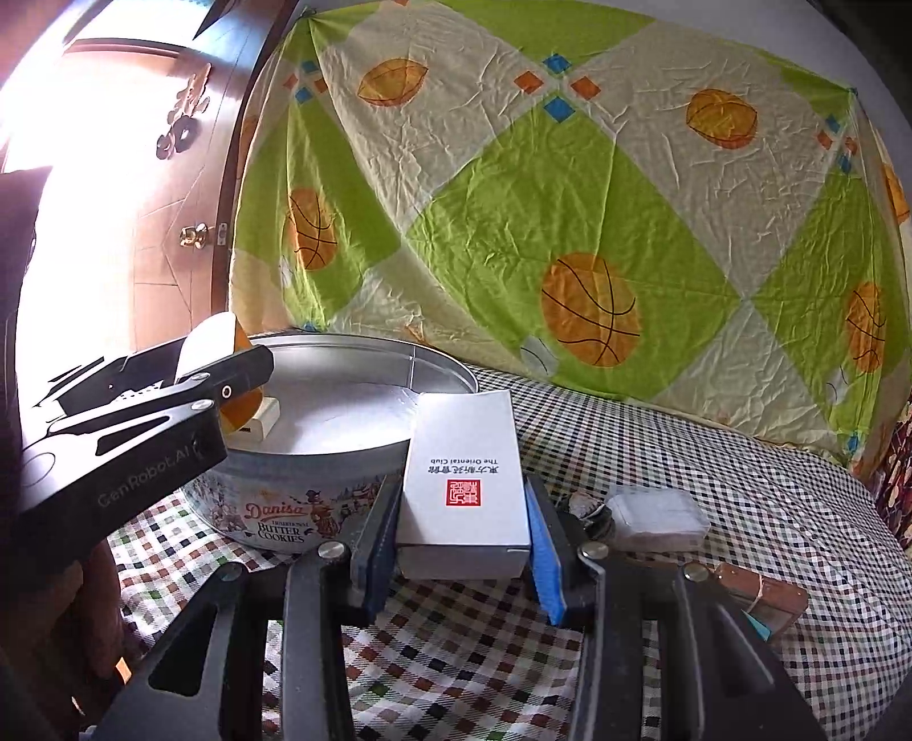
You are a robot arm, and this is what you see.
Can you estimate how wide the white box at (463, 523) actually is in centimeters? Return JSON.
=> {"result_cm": 4}
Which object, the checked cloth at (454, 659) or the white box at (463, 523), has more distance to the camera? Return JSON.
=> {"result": "checked cloth"}
